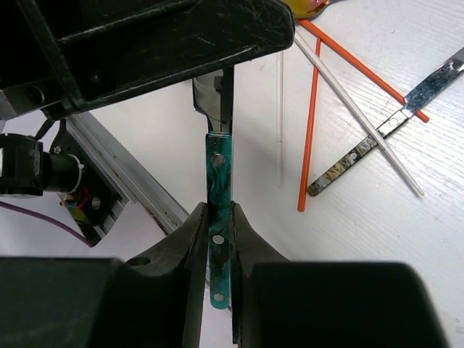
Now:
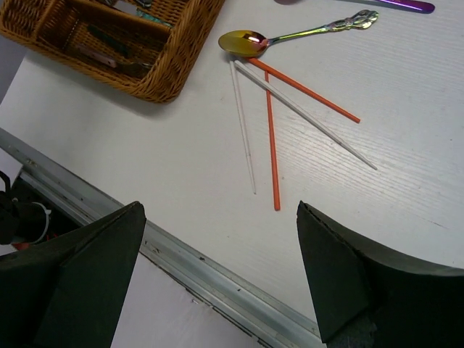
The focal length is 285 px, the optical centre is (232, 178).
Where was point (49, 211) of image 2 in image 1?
[82, 165]
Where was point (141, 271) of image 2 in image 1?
[156, 241]
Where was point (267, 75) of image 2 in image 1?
[320, 43]
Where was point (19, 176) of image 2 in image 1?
[64, 125]
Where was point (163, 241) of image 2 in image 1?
[180, 216]
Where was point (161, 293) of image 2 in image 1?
hidden
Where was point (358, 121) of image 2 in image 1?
[426, 120]
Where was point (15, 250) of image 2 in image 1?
[57, 195]
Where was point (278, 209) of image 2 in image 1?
[301, 210]
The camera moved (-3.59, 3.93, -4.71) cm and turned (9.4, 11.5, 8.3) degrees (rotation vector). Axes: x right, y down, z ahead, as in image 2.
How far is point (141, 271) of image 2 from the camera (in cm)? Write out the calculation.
Match in image 1: (156, 241)
Lens distortion: small
Corrected for the turn = (156, 241) rotated by (-9.4, -11.5, -8.3) degrees = (99, 316)
Parallax in y = 316 − 271 = 45 px
Pixels from centre = 316 − 178 = 138 px
Depth = (focal length × move down − pixels from centre × move ahead) / parallax = (285 × 3.93 − 138 × (-4.71)) / 45 = (1120.05 − (-649.98)) / 45 = 1770.03 / 45 = 39.3 cm
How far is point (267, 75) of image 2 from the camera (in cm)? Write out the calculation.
Match in image 1: (320, 43)
Lens distortion: small
Corrected for the turn = (320, 43) rotated by (-9.4, -11.5, -8.3) degrees = (242, 94)
Parallax in x = 242 − 267 = -25 px
Pixels from centre = 242 − 232 = 10 px
Depth = (focal length × move right − pixels from centre × move ahead) / parallax = (285 × (-3.59) − 10 × (-4.71)) / (-25) = (-1023.15 − (-47.1)) / (-25) = -976.05 / (-25) = 39.0 cm
